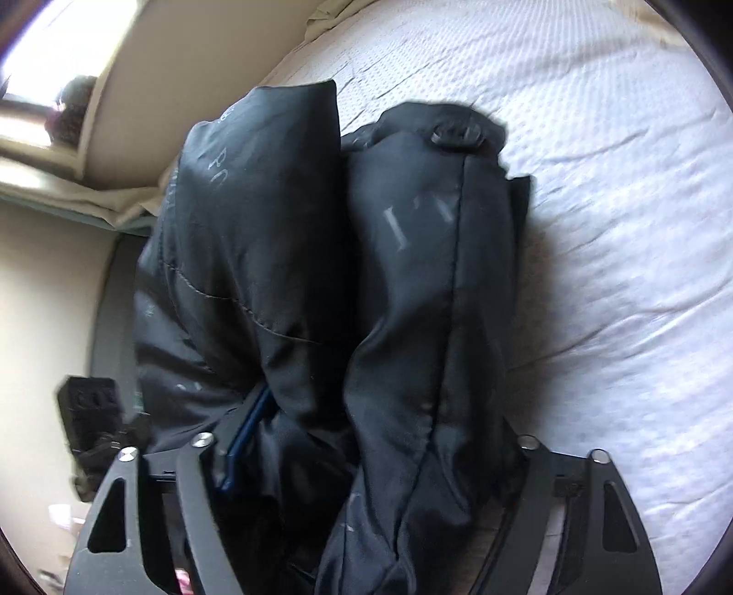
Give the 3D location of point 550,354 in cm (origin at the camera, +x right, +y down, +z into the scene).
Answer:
(6.8, 1.5, 8.5)

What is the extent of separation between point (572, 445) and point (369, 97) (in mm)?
291

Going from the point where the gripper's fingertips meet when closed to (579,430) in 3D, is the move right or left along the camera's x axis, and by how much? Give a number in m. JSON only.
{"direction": "right", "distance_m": 0.075}

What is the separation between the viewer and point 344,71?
0.866 feet

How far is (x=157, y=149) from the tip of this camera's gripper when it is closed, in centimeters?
108.5

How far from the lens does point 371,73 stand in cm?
21.7

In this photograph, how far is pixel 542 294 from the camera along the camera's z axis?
92mm

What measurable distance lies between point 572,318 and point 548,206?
5.0 cm

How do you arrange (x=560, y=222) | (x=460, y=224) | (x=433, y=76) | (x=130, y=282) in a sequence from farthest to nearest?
(x=130, y=282)
(x=433, y=76)
(x=560, y=222)
(x=460, y=224)

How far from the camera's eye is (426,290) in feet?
0.212

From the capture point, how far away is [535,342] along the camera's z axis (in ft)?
0.299

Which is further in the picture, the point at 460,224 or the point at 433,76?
the point at 433,76

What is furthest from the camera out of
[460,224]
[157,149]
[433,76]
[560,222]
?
[157,149]

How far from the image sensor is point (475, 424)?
0.063 meters

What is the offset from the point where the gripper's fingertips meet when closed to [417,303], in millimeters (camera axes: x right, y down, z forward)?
(12, -39, -64)

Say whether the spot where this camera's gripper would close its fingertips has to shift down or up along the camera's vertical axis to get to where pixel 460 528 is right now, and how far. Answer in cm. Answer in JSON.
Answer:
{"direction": "down", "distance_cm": 2.3}

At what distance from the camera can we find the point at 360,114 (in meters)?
0.210

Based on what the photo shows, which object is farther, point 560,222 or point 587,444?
point 560,222

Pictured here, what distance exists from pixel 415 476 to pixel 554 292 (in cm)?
8.0

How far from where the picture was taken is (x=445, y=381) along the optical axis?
65 millimetres

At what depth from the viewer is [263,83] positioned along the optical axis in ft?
1.908

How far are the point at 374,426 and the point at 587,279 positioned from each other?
0.291 ft

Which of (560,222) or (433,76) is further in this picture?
(433,76)

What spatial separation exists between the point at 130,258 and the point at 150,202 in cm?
42.3

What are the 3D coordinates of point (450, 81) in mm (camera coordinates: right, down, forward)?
(64, -171, 148)

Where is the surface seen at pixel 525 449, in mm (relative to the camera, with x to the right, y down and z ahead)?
(50, 42, 69)

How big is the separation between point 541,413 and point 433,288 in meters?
0.068
